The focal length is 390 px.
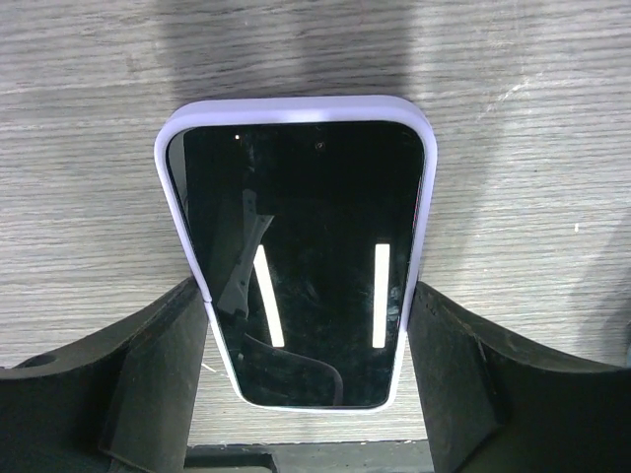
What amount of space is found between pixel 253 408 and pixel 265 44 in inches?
7.55

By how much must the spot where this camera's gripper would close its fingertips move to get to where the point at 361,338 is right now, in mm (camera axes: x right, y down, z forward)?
(21, 21, 1)

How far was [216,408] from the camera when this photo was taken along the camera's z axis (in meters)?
0.219

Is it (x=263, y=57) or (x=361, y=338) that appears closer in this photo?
(x=263, y=57)

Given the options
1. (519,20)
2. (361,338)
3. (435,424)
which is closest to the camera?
(519,20)

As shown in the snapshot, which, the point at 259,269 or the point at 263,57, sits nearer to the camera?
the point at 263,57

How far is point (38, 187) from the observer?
0.120 metres

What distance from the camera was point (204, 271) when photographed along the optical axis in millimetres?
131

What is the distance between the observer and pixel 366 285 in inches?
5.19

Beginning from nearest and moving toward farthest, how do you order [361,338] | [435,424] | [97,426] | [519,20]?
1. [97,426]
2. [519,20]
3. [435,424]
4. [361,338]

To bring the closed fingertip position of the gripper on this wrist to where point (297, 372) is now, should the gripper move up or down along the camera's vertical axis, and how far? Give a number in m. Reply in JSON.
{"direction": "down", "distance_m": 0.040}

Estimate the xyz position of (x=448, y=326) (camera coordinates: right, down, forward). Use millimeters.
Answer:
(34, 23, 101)

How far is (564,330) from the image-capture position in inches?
6.62

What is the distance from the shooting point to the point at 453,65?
0.096 meters

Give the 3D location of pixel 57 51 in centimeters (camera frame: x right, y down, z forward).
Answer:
(-6.4, -4.6, 9.4)

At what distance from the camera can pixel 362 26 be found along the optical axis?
3.54 inches

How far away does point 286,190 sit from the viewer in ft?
0.359

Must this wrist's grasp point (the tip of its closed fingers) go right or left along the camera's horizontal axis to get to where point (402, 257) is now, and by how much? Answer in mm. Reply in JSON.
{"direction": "right", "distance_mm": 31}

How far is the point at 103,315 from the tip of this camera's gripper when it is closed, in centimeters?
9.0

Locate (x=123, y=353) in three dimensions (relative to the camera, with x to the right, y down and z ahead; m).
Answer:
(-0.039, 0.023, 0.077)

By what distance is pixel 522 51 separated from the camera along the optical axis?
0.093 metres

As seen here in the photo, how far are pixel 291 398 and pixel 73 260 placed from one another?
11.0 centimetres

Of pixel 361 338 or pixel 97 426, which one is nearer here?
pixel 97 426

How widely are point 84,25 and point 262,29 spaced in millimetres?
42

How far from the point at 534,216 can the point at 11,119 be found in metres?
0.160

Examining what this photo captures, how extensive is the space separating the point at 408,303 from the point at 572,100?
0.078m
